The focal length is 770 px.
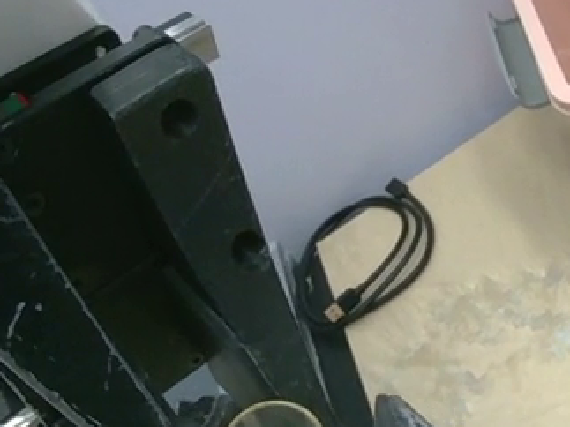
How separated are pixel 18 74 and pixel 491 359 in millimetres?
455

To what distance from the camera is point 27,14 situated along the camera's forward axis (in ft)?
0.469

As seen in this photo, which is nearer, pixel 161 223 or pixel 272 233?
pixel 161 223

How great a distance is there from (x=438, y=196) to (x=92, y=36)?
0.542m

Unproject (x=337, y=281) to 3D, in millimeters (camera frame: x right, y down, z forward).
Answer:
(48, 60, 678)

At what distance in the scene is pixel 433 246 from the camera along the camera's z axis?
2.084ft

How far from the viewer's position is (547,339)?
518mm

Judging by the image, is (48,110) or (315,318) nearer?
(48,110)

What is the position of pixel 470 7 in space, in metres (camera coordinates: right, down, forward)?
(0.155, -0.171, 0.633)

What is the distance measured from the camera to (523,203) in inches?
23.73

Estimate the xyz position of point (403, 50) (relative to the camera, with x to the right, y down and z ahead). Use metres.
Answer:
(0.100, -0.138, 0.645)

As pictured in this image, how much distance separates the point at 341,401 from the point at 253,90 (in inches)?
10.37

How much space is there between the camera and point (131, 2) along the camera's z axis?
58.0 cm

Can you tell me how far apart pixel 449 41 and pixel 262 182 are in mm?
207

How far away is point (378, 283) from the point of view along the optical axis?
2.111 feet

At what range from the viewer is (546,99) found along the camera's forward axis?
18.71 inches

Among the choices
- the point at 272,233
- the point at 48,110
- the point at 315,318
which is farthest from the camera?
the point at 272,233

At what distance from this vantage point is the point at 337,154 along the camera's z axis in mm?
697

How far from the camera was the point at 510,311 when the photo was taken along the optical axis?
1.804 ft

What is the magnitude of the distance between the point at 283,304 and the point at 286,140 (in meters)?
0.522

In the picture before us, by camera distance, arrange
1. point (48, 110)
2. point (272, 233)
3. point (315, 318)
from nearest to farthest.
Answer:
point (48, 110) < point (315, 318) < point (272, 233)

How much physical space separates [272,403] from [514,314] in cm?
43.0
